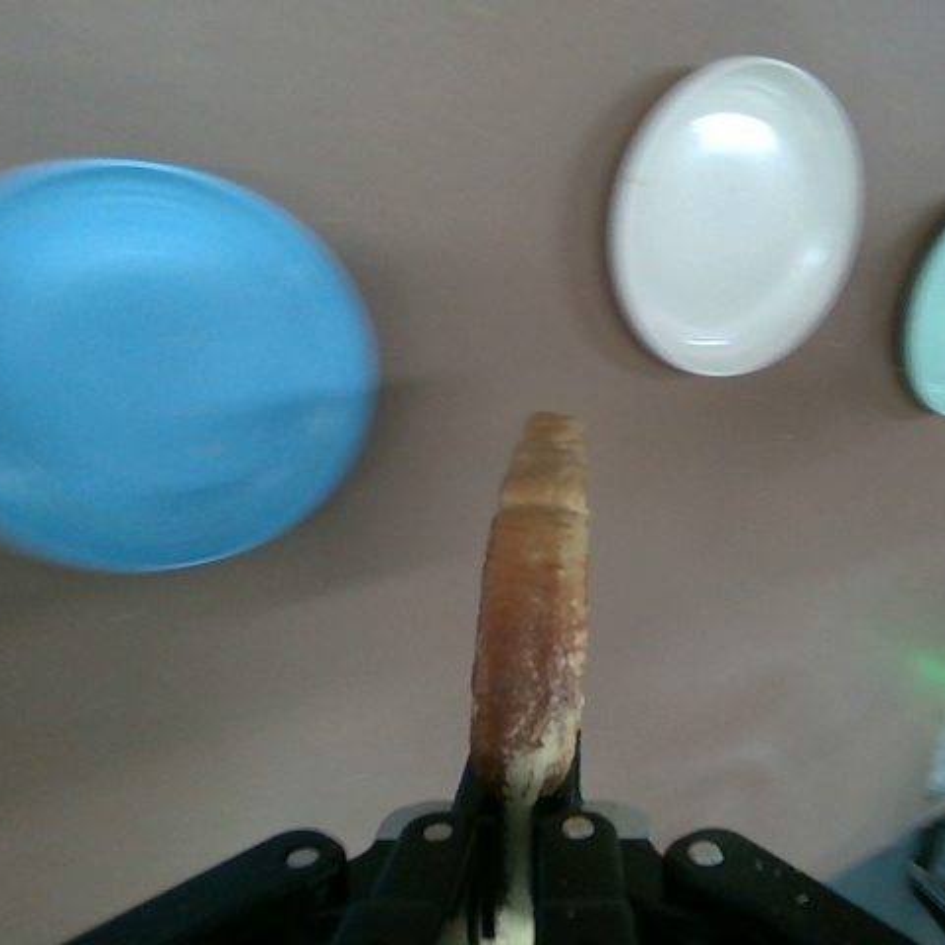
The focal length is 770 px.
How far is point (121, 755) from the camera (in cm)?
45.1
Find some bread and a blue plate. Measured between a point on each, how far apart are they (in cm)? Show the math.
Bread: at (534, 599), depth ≈ 12.3 cm
Blue plate: at (158, 345), depth ≈ 37.7 cm
Difference in the image plane ≈ 21.8 cm
Depth difference = 37.7 - 12.3 = 25.4 cm
Total distance = √(difference in the image plane² + depth difference²) = √(21.8² + 25.4²) = 33.5 cm
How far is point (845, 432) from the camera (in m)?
0.671
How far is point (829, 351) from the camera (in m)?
0.623
